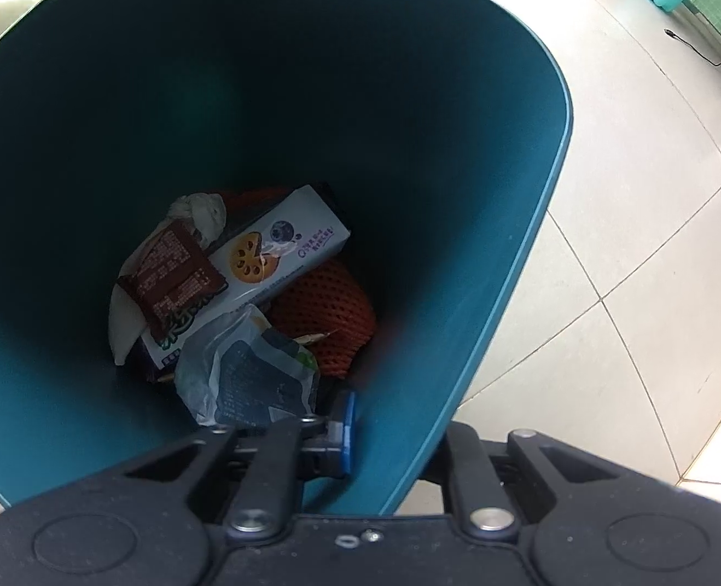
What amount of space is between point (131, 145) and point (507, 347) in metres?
0.330

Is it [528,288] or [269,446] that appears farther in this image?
[528,288]

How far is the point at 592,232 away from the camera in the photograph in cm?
40.5

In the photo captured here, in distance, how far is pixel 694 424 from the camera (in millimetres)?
356

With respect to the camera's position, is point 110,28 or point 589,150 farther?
point 589,150

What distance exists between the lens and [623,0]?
60.3 centimetres

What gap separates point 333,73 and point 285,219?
0.112 meters

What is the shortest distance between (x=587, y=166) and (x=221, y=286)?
43.4 cm

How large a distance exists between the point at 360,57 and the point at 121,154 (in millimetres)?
139

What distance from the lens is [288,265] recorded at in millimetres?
257

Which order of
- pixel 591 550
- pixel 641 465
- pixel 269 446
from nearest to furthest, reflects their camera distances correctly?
pixel 591 550 < pixel 269 446 < pixel 641 465

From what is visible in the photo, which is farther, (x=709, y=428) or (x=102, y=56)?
(x=709, y=428)

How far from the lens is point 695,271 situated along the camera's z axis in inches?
16.40

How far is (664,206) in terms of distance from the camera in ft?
1.438

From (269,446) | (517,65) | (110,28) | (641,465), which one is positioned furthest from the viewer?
(641,465)

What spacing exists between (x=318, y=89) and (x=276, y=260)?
11.1 cm

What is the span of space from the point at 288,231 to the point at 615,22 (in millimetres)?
783

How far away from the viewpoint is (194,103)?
201mm

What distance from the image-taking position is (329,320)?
0.924 feet

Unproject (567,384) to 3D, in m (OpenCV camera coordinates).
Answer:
(0.193, 0.086, 0.348)

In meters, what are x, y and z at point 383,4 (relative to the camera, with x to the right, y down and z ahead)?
(0.007, -0.105, 0.124)

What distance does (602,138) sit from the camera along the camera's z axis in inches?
17.79

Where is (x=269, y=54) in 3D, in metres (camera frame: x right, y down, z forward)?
(-0.045, -0.115, 0.173)
